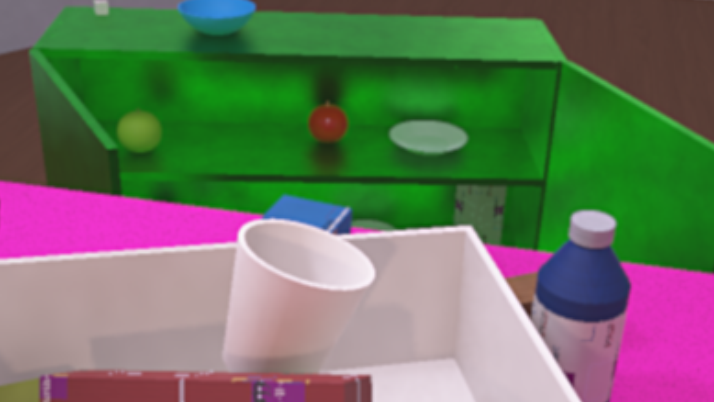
Measured from the camera, the bottle @ (x=584, y=309) is 0.683 metres away.
Comparing how far the cup @ (x=287, y=307) and pixel (x=382, y=270) are from the camera, the farther is pixel (x=382, y=270).
Pixel (x=274, y=333) lies at roughly 0.609 metres from the camera.
